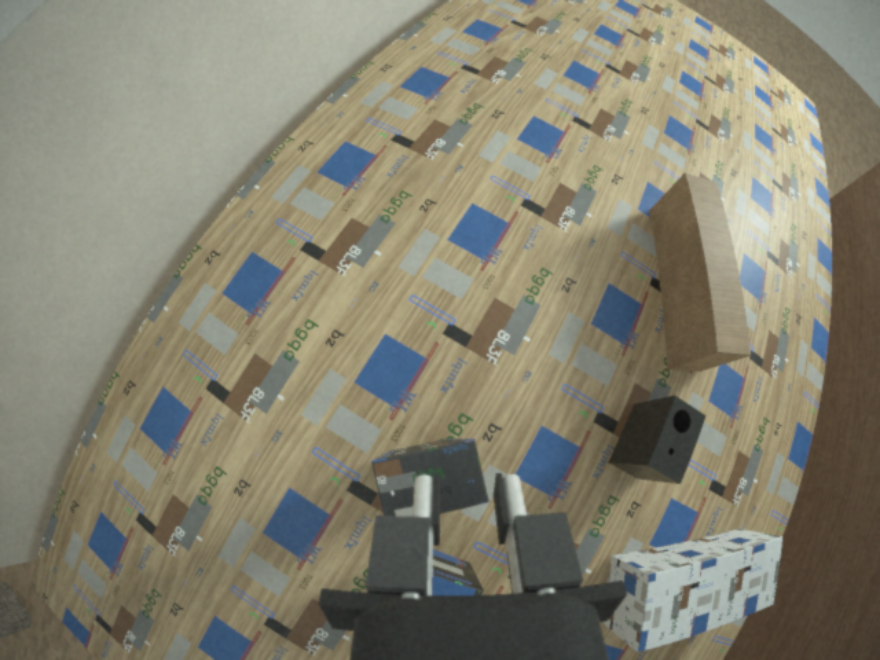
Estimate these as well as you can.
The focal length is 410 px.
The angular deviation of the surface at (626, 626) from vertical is 0 deg.
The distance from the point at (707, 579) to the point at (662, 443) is 134 millimeters.
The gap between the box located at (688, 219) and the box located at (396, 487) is 225 millimeters.
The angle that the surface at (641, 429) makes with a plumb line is 0 deg.
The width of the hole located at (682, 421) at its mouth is 19 millimeters.
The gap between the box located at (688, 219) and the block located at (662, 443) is 49 millimeters.
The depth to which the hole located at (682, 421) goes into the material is 22 millimeters.
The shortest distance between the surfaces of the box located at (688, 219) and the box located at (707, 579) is 173 millimeters.
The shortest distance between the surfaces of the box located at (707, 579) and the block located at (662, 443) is 70 millimeters.
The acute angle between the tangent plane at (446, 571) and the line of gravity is 1 deg.
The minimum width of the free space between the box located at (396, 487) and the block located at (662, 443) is 139 millimeters.
